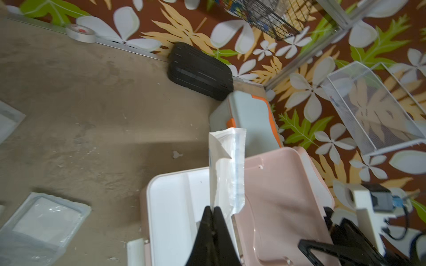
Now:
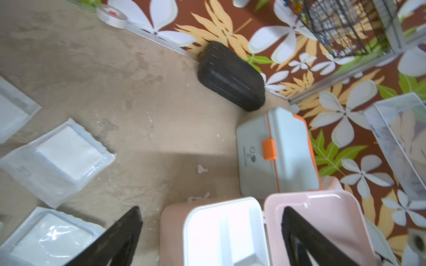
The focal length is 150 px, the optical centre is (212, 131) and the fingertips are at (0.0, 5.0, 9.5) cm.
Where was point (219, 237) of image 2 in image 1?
[182, 198]
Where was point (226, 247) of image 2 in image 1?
[188, 204]
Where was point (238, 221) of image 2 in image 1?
[201, 186]
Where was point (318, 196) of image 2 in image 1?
[270, 157]
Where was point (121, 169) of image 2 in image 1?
[101, 159]
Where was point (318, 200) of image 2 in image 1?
[270, 160]
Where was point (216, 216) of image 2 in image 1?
[179, 182]
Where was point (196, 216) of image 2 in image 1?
[158, 181]
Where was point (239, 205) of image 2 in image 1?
[198, 172]
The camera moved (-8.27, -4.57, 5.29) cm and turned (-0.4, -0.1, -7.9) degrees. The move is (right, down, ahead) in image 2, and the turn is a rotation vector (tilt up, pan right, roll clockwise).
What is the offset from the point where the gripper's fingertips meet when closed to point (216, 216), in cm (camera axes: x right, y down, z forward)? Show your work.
Match in image 1: (179, 182)
Lens distortion: small
Corrected for the turn = (179, 182) rotated by (0.4, 0.1, 7.9) degrees = (173, 176)
Parallax in x = 173 − 216 = -43 px
Pixels from centre = 173 − 212 = -39 px
Depth = (focal length × move right − pixels from centre × move ahead) / parallax = (150 × (-8.27) − (-39) × 5.29) / (-43) = (-1240.5 − (-206.31)) / (-43) = -1034.19 / (-43) = 24.1 cm
Right of the camera ≈ 0.7 cm
Down from the camera ≈ 12.9 cm
Offset = (right, down, depth) − fingertips = (0.7, 12.9, 24.1) − (0.0, 5.0, 9.5) = (0.7, 7.9, 14.6) cm
If I closed now, would that point be between the fingertips? no
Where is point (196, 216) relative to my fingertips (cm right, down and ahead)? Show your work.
Match in image 1: (158, 181)
Lens distortion: small
Corrected for the turn = (158, 181) rotated by (0.4, 0.1, 7.9) degrees = (152, 172)
Parallax in x = 152 − 196 = -44 px
Pixels from centre = 152 − 212 = -60 px
Depth = (focal length × move right − pixels from centre × move ahead) / parallax = (150 × (-8.27) − (-60) × 5.29) / (-44) = (-1240.5 − (-317.4)) / (-44) = -923.1 / (-44) = 21.0 cm
Right of the camera ≈ -2.1 cm
Down from the camera ≈ 11.2 cm
Offset = (right, down, depth) − fingertips = (-2.1, 11.2, 21.0) − (0.0, 5.0, 9.5) = (-2.1, 6.2, 11.5) cm
If I closed now, would that point be between the fingertips? no
